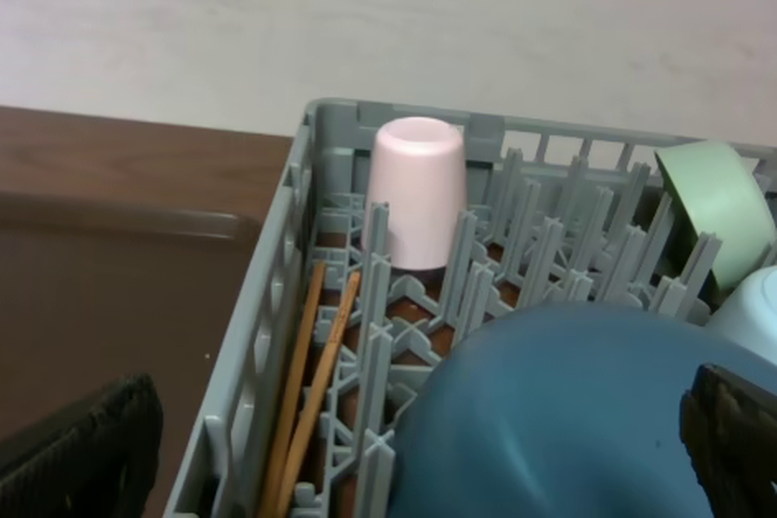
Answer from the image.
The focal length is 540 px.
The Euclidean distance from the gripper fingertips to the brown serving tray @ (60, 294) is 337 mm.
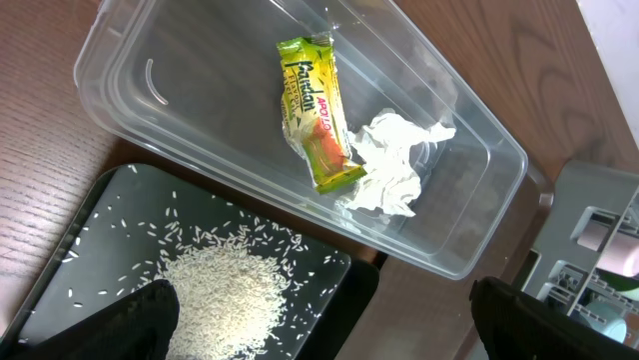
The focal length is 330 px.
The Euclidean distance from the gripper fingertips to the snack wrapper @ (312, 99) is 190 mm.
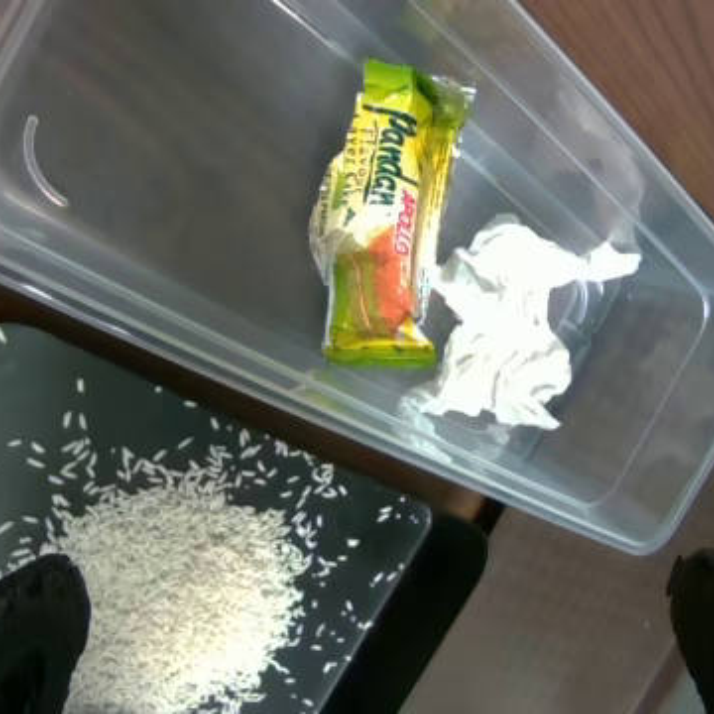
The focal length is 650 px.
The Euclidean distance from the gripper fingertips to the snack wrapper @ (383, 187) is 182 mm.
